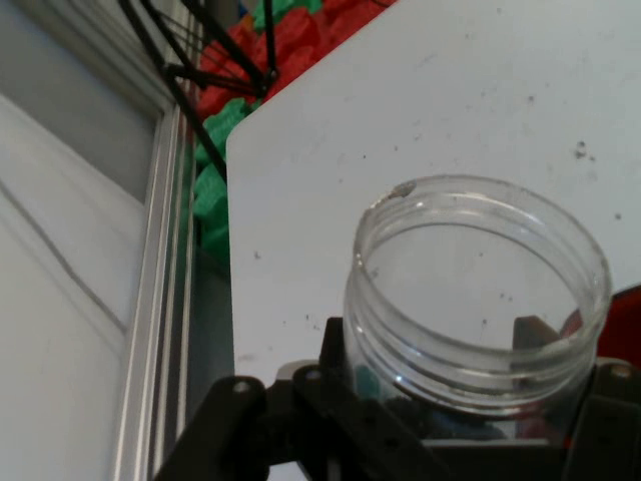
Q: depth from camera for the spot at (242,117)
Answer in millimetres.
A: 1022 millimetres.
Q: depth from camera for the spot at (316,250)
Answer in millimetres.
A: 601 millimetres.
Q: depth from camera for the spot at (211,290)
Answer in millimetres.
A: 1037 millimetres.
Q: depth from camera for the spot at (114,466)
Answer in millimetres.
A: 624 millimetres.
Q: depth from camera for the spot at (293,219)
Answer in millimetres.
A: 655 millimetres.
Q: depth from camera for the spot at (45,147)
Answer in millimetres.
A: 857 millimetres.
